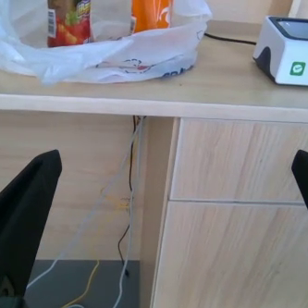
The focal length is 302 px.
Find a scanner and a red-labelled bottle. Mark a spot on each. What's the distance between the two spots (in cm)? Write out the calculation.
Scanner: pixel (303, 54), depth ≈ 38.5 cm
Red-labelled bottle: pixel (68, 17), depth ≈ 37.7 cm
Difference across the image ≈ 30.3 cm
Depth difference = 38.5 − 37.7 = 0.8 cm
Total distance = √(difference across the image² + depth difference²) = √(30.3² + 0.8²) = 30.3 cm
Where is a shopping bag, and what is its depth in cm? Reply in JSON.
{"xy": [92, 54], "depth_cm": 30.6}
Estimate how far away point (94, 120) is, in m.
0.850
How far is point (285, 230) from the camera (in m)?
0.512
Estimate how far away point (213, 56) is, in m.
0.476
